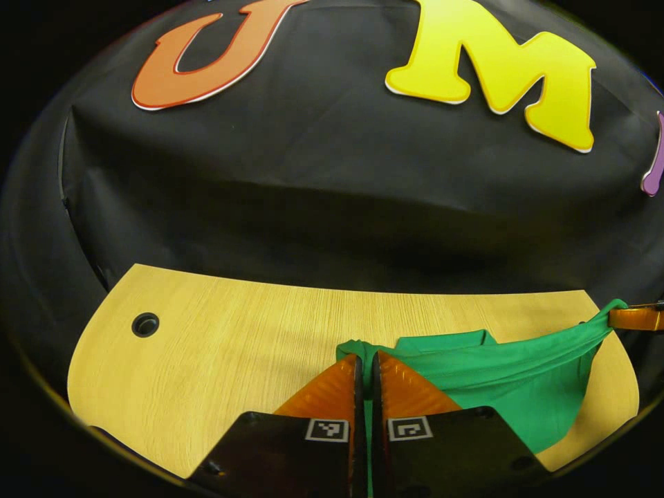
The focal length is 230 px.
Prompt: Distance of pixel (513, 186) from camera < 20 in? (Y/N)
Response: Y.

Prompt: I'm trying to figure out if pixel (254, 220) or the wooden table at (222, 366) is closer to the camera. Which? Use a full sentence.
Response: Looking at pixel (254, 220) and the wooden table at (222, 366), the camera sits closer to the wooden table at (222, 366).

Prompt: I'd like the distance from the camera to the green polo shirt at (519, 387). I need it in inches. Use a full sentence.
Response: The range from the camera to the green polo shirt at (519, 387) is 5.8 in.

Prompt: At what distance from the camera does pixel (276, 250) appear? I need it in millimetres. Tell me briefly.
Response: The camera is separated from pixel (276, 250) by 356 mm.

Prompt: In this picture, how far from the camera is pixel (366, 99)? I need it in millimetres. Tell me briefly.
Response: The camera is separated from pixel (366, 99) by 212 mm.

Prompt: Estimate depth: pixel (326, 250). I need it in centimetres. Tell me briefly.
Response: From the lens, pixel (326, 250) is about 35.0 cm away.

